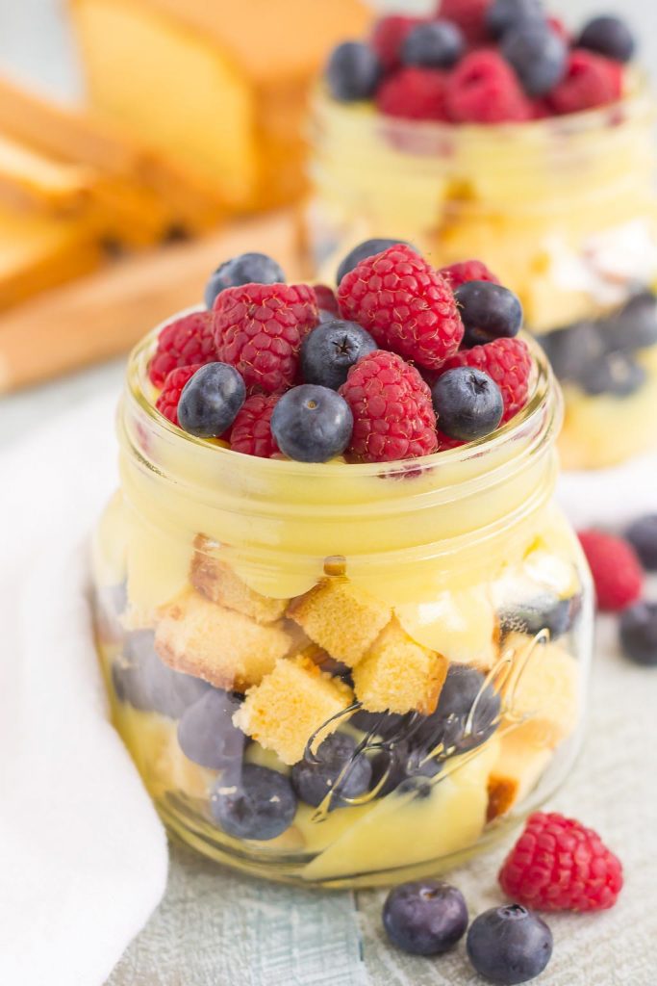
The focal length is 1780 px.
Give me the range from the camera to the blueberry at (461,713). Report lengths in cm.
Roughly 35.4 cm.

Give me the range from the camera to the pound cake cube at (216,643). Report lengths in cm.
Roughly 34.8 cm.

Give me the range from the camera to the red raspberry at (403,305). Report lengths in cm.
Roughly 34.7 cm.

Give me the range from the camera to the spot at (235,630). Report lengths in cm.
Roughly 34.6 cm.

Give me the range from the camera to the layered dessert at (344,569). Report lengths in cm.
Roughly 34.6 cm.

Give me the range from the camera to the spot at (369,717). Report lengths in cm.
Roughly 34.8 cm.

